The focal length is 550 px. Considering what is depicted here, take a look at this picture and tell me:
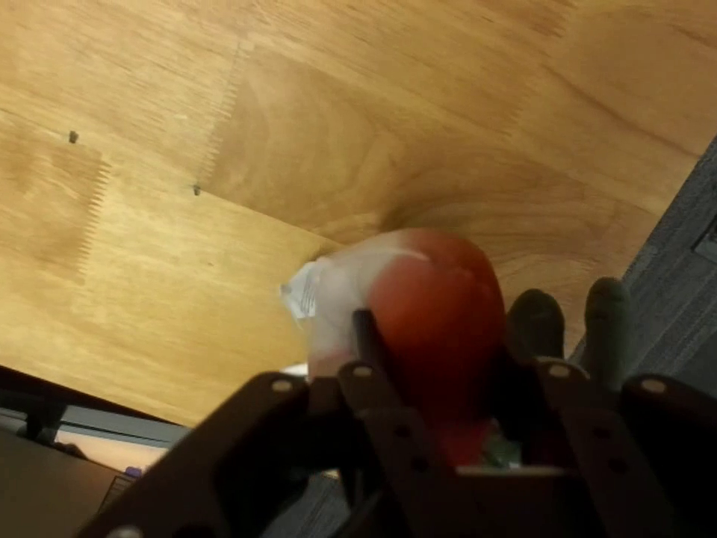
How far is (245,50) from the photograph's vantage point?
25.7 centimetres

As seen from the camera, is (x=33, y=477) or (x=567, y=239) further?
(x=33, y=477)

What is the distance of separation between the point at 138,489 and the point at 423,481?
46 millimetres

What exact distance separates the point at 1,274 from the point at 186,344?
0.107m

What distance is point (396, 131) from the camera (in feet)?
0.901

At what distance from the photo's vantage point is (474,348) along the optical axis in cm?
15.0

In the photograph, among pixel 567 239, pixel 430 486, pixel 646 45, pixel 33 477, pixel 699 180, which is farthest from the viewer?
pixel 699 180

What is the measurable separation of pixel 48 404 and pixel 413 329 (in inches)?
30.45

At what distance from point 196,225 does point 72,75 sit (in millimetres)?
92

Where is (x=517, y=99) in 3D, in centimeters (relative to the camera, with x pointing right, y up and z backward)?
(7.7, 8.3, -27.2)

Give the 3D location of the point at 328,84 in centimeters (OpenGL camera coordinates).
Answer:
(-1.5, 8.9, -26.5)

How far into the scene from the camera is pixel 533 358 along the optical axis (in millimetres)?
137

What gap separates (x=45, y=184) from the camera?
27.6 cm

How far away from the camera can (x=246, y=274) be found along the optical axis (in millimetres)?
300

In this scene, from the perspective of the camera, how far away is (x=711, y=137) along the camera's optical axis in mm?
285

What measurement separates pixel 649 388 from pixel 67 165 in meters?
0.272

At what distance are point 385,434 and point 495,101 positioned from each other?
0.711 ft

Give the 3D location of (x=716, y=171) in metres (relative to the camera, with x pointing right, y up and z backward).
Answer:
(0.796, 0.218, -1.269)

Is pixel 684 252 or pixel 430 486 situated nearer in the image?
pixel 430 486

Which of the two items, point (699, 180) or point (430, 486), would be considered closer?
point (430, 486)

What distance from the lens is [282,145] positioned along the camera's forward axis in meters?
0.275

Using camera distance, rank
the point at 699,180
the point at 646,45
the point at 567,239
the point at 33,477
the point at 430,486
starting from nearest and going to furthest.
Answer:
the point at 430,486 → the point at 646,45 → the point at 567,239 → the point at 33,477 → the point at 699,180

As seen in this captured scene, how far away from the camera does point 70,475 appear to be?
70.9cm
